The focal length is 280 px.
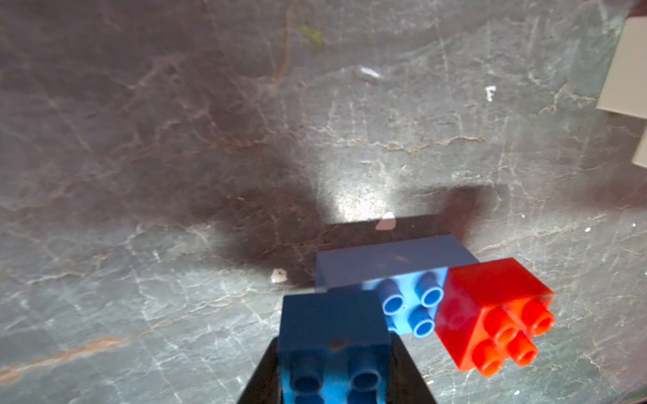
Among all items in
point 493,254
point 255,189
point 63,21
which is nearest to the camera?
point 63,21

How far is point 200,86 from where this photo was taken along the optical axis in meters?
0.079

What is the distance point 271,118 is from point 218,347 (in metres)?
0.095

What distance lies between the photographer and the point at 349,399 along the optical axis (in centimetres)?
8.5

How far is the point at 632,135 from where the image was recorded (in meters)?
0.127

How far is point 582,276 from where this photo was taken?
0.172 m

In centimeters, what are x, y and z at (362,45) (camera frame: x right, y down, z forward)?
(1.2, -4.4, 8.3)

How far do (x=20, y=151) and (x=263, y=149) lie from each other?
2.43 inches

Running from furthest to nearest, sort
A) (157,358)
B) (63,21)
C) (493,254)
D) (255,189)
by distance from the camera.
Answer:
(493,254) > (157,358) > (255,189) > (63,21)

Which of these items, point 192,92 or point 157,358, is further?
point 157,358

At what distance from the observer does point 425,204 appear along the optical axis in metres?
0.117

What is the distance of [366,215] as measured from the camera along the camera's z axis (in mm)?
112

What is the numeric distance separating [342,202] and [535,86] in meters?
0.085

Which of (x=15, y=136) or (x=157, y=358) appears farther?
(x=157, y=358)

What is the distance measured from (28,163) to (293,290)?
9.0cm

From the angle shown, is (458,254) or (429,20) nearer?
(429,20)

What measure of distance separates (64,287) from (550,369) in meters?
0.308

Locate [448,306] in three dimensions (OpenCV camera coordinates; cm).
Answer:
(4.7, 3.7, 10.7)

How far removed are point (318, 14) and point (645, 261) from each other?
0.258m

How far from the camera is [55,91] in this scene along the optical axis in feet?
0.238

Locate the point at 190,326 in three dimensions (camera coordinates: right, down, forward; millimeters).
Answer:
(-53, 46, 117)

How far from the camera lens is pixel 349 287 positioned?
10.0 cm

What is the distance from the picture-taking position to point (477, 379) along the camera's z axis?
19.8cm
